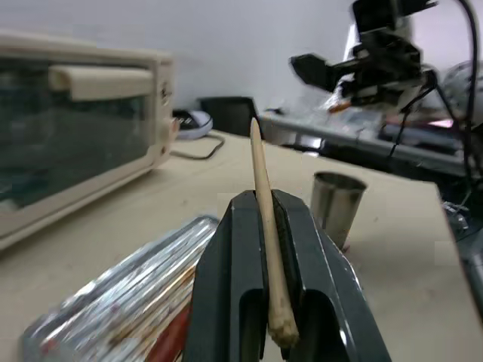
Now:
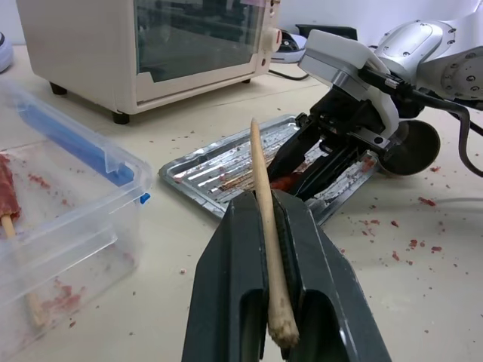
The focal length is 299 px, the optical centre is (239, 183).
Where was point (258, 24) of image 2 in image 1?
[151, 116]
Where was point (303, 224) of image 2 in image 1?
on the gripper
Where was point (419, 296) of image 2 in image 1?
out of view
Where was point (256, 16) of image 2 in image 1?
[148, 108]
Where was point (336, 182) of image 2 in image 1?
hidden
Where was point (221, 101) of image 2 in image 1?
[118, 201]
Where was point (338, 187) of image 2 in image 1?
hidden
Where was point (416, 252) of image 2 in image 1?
out of view
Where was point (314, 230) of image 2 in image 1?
on the gripper
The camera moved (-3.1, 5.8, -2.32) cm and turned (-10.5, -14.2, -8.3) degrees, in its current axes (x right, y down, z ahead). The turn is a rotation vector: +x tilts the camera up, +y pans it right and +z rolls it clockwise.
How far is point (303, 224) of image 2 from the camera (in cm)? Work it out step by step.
Same point in image 1: it moves with the camera, so can't triangulate
Estimated depth ≈ 7.3 cm
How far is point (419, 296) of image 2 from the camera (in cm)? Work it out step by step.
Same point in image 1: out of view, so can't triangulate
Estimated depth ≈ 20.5 cm
